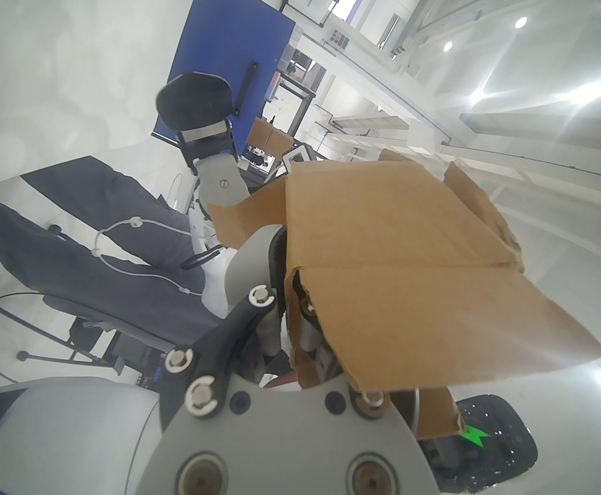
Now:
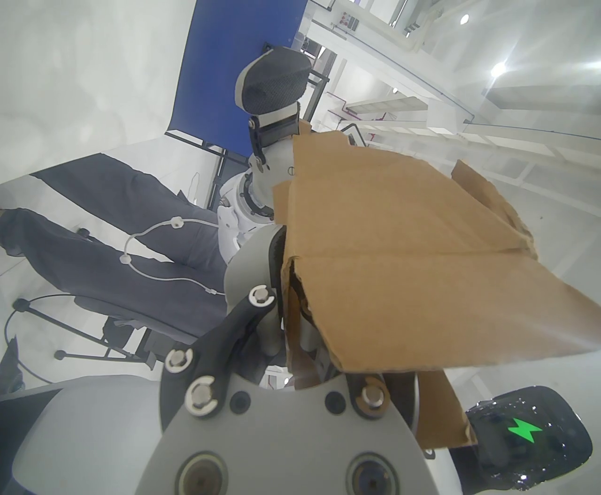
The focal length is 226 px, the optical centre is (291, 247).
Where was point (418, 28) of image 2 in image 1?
[404, 52]
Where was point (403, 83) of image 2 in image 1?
[387, 102]
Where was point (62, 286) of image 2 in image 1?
[30, 284]
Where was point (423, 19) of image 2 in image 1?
[409, 44]
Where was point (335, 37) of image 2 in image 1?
[325, 53]
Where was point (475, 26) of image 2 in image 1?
[458, 53]
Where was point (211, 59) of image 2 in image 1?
[199, 70]
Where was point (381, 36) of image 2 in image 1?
[369, 56]
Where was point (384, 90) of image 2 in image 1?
[369, 107]
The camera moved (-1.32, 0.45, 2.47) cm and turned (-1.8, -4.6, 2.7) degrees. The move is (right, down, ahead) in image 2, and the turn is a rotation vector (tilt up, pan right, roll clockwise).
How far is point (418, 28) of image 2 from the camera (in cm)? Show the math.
In image 1: (404, 52)
Lens distortion: too large to triangulate
Depth ≈ 540.2 cm
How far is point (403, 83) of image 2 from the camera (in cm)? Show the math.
In image 1: (387, 102)
Lens distortion: too large to triangulate
Depth ≈ 623.5 cm
